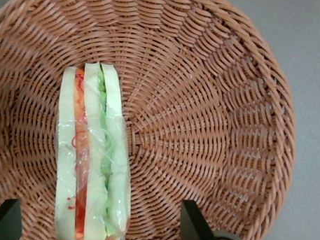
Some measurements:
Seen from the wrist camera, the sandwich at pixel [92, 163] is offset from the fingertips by 0.009 metres to the left.
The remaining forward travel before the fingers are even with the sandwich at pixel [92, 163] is 0.023 metres.
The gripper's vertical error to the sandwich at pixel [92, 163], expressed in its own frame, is 0.017 metres up.
